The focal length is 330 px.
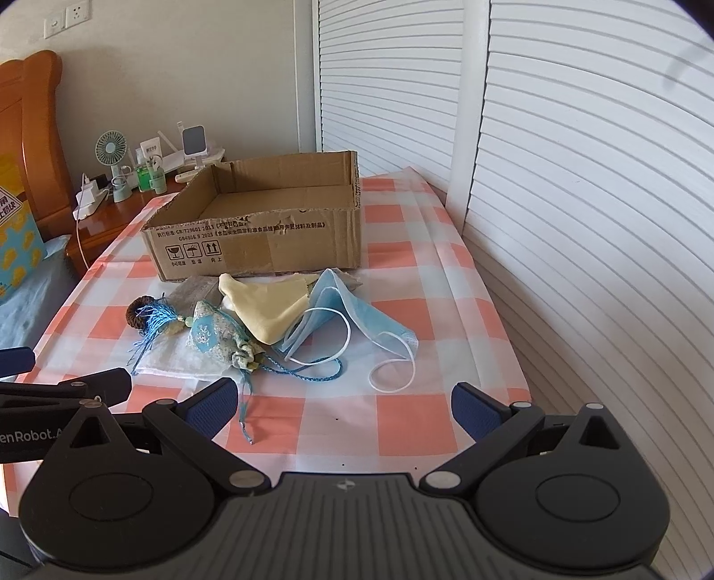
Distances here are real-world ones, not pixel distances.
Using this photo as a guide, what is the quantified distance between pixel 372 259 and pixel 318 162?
0.778 ft

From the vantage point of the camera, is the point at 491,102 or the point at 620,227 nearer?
the point at 620,227

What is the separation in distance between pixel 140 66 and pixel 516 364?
120.8 centimetres

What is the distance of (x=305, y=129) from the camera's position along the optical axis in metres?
1.06

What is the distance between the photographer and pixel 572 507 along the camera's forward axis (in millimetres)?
41

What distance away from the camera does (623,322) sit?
0.27 meters

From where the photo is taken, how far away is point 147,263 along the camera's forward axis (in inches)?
16.17

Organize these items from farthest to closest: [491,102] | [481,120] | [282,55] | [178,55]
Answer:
[282,55]
[178,55]
[481,120]
[491,102]

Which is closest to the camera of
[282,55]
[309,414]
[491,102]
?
[309,414]

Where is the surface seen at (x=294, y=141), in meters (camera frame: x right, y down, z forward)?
(-0.181, -0.598, 1.091)

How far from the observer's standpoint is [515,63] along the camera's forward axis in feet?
0.94

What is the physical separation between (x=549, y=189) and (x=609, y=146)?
0.342 ft

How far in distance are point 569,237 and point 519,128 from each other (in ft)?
0.49

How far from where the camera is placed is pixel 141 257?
16.70 inches

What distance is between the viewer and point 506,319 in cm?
47.0

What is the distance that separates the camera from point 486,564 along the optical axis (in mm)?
34

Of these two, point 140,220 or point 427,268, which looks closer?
point 427,268

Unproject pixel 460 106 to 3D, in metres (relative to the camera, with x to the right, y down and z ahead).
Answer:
(0.170, -0.293, 0.402)

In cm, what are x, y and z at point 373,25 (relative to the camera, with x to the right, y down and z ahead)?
(6.7, -63.7, 55.0)

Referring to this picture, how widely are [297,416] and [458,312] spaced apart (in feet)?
0.60

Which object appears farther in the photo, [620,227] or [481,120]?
[481,120]

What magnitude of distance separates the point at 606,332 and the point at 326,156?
48.5cm

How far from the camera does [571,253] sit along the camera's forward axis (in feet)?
1.06
